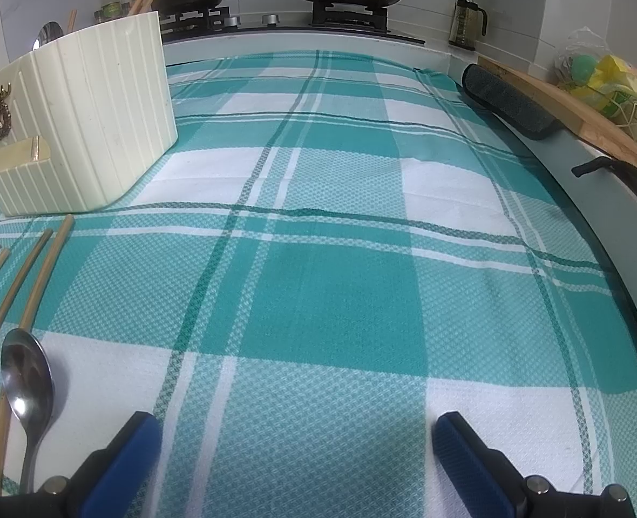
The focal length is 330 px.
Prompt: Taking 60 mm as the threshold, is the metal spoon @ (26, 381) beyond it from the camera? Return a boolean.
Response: True

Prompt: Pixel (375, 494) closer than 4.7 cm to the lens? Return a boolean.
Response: False

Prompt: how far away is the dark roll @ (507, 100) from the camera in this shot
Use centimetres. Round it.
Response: 32 cm.

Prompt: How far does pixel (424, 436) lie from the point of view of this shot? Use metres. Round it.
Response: 0.10 m.

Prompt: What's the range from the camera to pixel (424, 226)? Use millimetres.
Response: 185 mm.

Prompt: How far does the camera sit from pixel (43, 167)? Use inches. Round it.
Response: 6 in.

